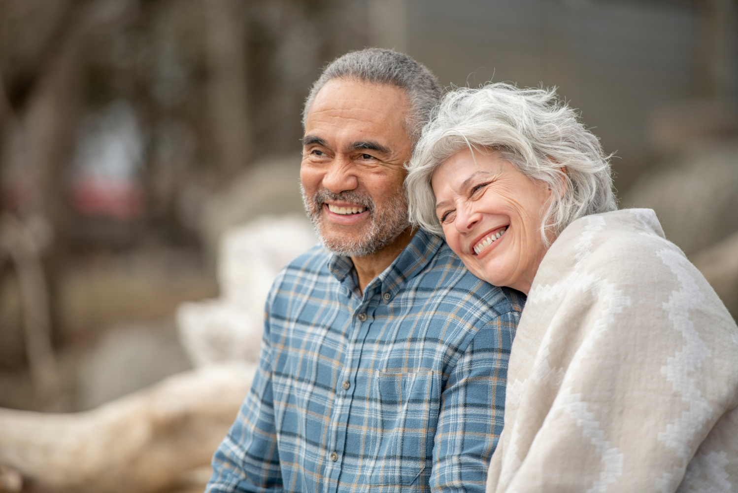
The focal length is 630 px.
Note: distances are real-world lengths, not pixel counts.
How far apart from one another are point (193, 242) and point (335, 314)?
30.9ft

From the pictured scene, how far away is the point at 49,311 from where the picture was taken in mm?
6047

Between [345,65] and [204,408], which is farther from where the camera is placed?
[204,408]

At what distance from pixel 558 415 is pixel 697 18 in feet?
27.8

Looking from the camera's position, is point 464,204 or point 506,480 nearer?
point 506,480

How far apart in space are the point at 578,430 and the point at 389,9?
6086 mm

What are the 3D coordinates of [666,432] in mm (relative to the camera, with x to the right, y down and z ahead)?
(536, 334, 1137)

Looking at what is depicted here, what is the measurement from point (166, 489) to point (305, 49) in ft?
25.2

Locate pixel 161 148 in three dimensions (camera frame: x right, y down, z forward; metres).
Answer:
(-3.30, -1.56, 10.05)

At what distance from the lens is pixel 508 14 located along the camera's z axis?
7.00 meters

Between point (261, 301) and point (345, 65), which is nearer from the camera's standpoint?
point (345, 65)

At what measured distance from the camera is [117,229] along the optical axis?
10.6m

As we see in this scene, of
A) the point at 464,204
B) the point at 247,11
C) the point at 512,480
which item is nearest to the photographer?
the point at 512,480

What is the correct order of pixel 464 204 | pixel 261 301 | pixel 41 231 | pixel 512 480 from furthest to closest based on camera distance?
1. pixel 41 231
2. pixel 261 301
3. pixel 464 204
4. pixel 512 480

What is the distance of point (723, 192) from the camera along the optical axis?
4.96 meters

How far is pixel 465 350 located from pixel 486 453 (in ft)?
0.80

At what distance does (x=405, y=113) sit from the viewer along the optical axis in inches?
68.0

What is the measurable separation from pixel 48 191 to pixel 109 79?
13.3ft

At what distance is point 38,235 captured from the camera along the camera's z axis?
228 inches

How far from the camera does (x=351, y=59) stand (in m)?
1.77

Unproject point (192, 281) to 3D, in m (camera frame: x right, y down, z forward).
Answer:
(-2.53, 0.50, 9.03)

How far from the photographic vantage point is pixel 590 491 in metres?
1.16

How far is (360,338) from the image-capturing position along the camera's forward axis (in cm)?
174
